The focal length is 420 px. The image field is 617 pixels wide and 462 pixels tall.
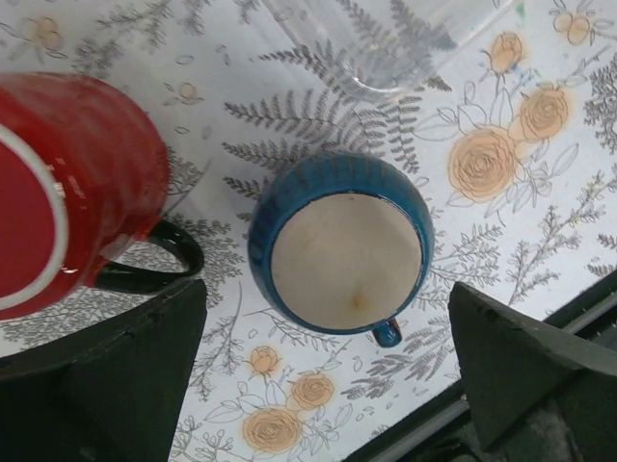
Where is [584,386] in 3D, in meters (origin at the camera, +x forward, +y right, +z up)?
(0.066, 0.046, -0.026)

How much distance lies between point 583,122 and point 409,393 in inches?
7.72

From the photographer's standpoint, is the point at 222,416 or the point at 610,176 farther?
the point at 222,416

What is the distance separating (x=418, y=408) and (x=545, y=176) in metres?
0.17

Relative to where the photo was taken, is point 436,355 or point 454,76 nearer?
point 454,76

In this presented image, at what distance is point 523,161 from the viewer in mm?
225

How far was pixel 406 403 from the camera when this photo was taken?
0.906ft

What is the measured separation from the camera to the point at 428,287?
0.813 ft

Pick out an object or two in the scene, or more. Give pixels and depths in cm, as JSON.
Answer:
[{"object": "blue mug", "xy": [345, 254], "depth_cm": 16.9}, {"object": "red mug", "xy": [17, 184], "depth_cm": 13.2}]

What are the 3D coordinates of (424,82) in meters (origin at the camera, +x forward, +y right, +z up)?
(0.209, 0.060, 0.076)

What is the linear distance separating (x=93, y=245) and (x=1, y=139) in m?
0.04

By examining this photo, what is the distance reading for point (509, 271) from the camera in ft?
0.81

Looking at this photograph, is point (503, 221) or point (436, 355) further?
point (436, 355)

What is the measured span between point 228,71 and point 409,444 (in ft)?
0.88

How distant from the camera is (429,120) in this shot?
0.21 metres

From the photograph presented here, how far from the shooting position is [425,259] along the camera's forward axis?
0.17 meters

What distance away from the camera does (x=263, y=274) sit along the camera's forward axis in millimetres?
175

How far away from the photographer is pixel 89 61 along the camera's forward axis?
200mm
